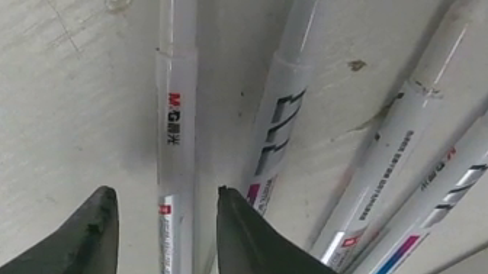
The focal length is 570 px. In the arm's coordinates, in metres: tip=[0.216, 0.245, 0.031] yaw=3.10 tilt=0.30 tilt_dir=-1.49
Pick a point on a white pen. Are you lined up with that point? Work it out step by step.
White pen: at (466, 163)
Spot straight below the gripper: (169, 177)
Error right in the picture: about 0.078 m
Error up in the picture: about 0.009 m
Picture right, in the arm's axes = (cos(yaw), sin(yaw)) = (cos(3.10), sin(3.10)) = (-0.999, 0.042)
Picture up, in the arm's axes = (-sin(yaw), cos(yaw)) = (-0.042, -0.999)
Move = error right * picture right + error up * picture up = 0.078 * (-0.999, 0.042) + 0.009 * (-0.042, -0.999) = (-0.078, -0.006) m
Goal = tip + move = (0.216, 0.245) + (-0.078, -0.006) = (0.138, 0.239) m
Length of the move = sqrt((-0.078)^2 + (-0.006)^2) = 0.078 m
Lined up (within 0.02 m)? 0.078 >= 0.02, so no
